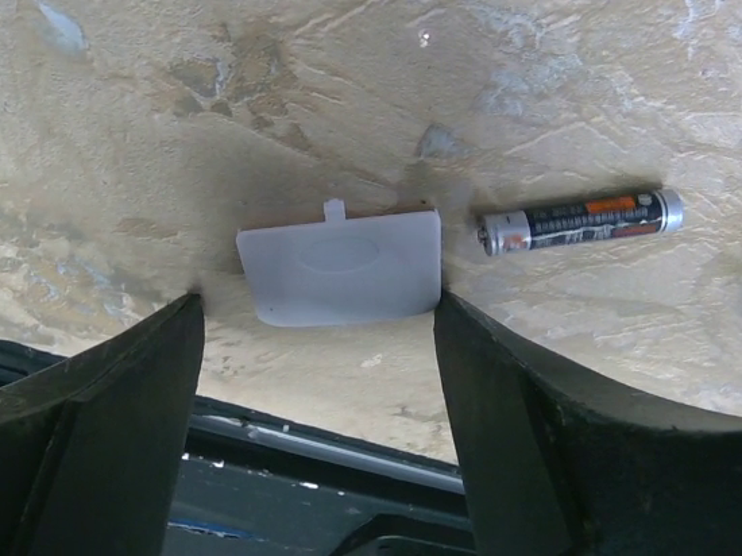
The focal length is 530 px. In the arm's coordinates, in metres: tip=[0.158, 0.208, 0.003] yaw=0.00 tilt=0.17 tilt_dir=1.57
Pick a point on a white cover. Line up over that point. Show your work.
White cover: pixel (337, 266)
Where the gripper would land: (316, 304)
Offset right in the image ≈ 0.006 m
Offset up in the image ≈ 0.014 m
Image right, in the arm's axes = (cos(yaw), sin(yaw)) = (cos(0.00), sin(0.00)) = (1.000, 0.000)
Image up, in the arm's axes = (-sin(yaw), cos(yaw)) = (0.000, 1.000)
Move = offset right · image right + offset up · image up = 0.006 · (1.000, 0.000) + 0.014 · (0.000, 1.000) = (0.006, 0.014) m
New position = tip + move = (0.158, 0.208) + (0.006, 0.014) = (0.164, 0.222) m
Distance to move = √(0.006² + 0.014²) = 0.015 m
Lined up to begin with (within 0.02 m)? 0.015 < 0.02, so yes
